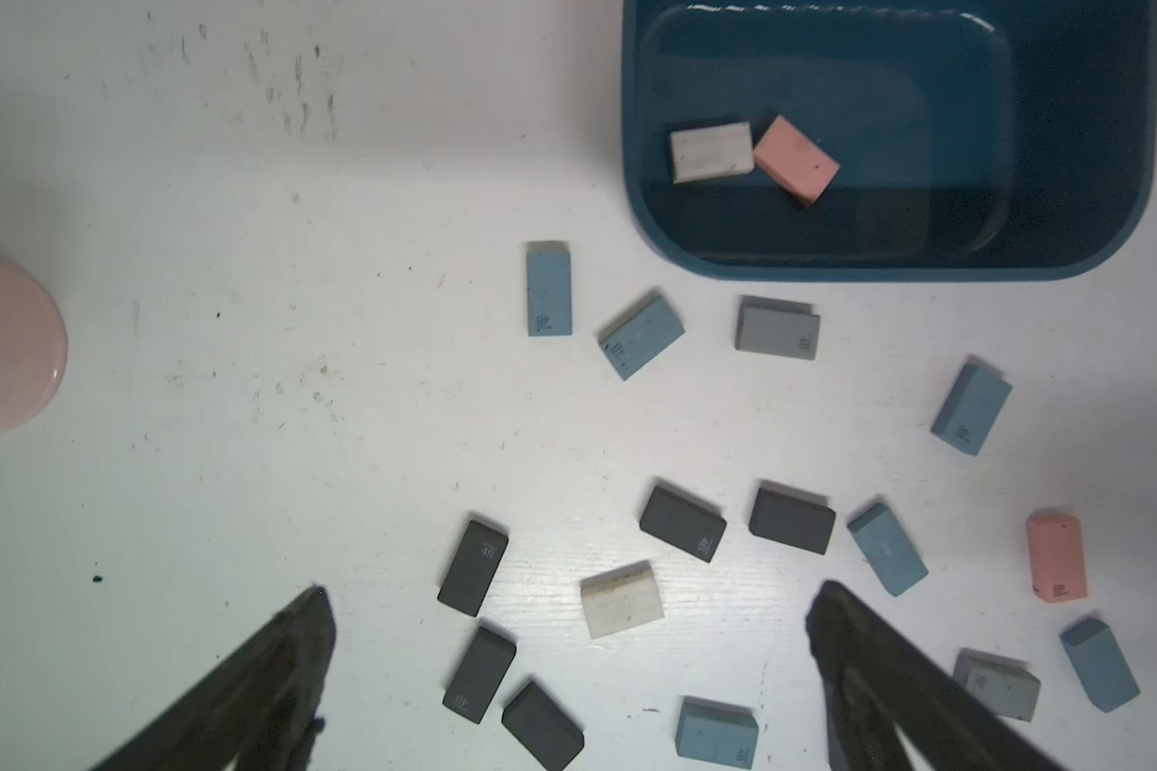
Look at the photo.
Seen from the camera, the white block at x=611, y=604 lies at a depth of 275 mm.
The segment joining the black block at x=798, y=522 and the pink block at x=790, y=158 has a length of 194 mm.
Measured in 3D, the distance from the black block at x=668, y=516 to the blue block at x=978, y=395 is 191 mm.
